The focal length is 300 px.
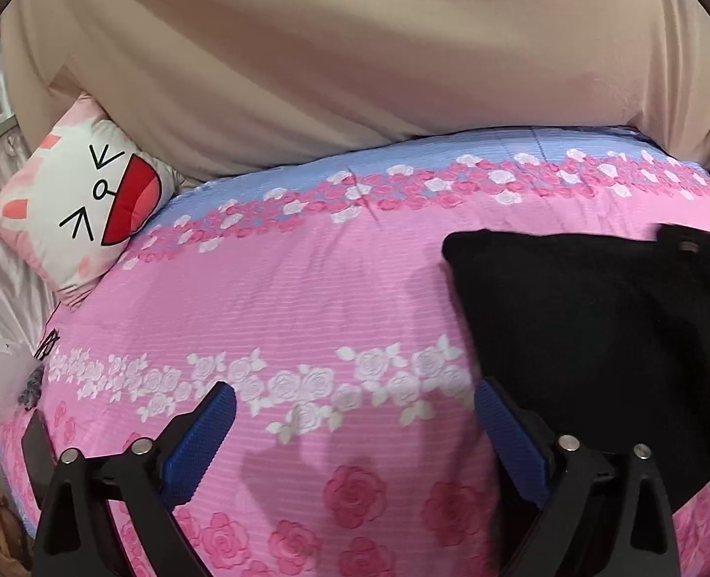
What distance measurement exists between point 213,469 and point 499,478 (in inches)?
7.21

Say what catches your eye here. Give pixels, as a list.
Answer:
- black pants [600,329]

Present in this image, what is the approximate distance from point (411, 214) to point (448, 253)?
0.313ft

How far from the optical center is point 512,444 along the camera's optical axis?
78mm

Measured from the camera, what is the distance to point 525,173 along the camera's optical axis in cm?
34.0

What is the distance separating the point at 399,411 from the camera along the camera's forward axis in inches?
6.83

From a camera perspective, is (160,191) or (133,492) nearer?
(133,492)

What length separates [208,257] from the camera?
356mm

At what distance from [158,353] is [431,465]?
26.8 cm

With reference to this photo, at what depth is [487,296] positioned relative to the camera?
0.635 feet

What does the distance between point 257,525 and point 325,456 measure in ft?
0.213

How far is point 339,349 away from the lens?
8.51 inches

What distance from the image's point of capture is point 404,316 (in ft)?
0.735

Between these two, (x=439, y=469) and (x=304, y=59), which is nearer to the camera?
(x=439, y=469)

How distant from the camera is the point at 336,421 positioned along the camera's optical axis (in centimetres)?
17.8

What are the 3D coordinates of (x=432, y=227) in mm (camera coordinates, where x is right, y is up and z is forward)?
(78, 62, 295)

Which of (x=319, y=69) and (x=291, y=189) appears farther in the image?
(x=291, y=189)

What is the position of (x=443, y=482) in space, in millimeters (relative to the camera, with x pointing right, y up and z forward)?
(49, -106, 136)
